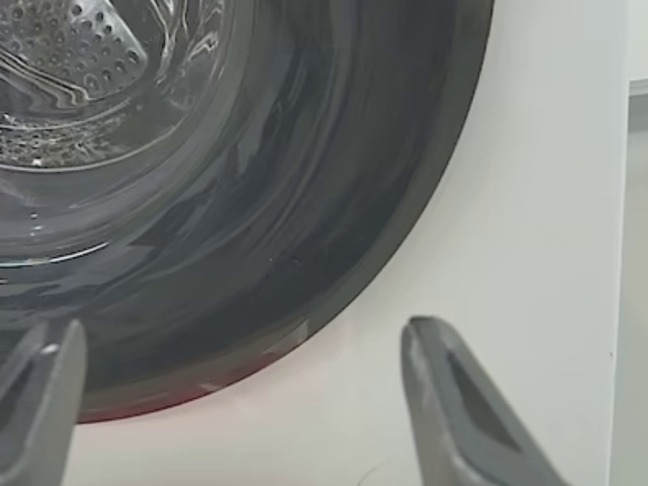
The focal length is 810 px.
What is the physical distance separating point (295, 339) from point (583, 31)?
20.4cm

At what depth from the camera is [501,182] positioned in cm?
40.8

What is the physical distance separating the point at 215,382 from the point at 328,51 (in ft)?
0.62

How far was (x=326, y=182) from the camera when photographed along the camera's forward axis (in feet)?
1.29

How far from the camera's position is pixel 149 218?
0.42 meters

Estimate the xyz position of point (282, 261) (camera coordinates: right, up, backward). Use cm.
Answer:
(-2.1, -0.9, -41.1)

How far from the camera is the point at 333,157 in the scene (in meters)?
0.39

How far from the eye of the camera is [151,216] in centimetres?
41.8

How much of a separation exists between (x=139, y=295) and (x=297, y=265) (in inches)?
3.40

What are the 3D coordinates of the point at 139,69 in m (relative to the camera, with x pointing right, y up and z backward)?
(-0.095, 0.089, -0.420)

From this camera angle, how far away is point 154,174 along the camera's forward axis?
419 millimetres

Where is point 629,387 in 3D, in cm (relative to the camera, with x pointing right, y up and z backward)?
(26.8, -12.7, -71.5)

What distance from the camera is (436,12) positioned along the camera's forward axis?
350 mm

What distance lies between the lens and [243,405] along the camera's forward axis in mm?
473

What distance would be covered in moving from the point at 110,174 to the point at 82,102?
0.136 ft

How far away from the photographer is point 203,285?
0.42 m

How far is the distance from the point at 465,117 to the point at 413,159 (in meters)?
0.03

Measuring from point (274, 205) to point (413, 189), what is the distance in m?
0.07
